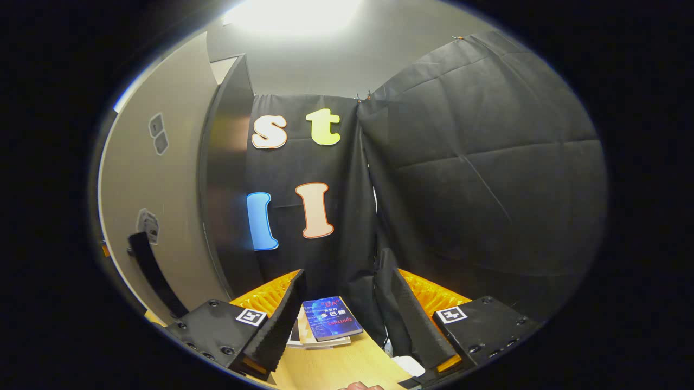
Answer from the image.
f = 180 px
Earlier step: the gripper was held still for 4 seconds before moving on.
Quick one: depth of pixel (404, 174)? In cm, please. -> About 64 centimeters
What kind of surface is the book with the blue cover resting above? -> A light wooden tabletop
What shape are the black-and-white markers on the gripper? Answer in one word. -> Square
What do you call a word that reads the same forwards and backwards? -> A palindrome
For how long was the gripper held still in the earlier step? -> 4 seconds
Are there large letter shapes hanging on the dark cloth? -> Yes, several colourful letter shapes are on the dark cloth.
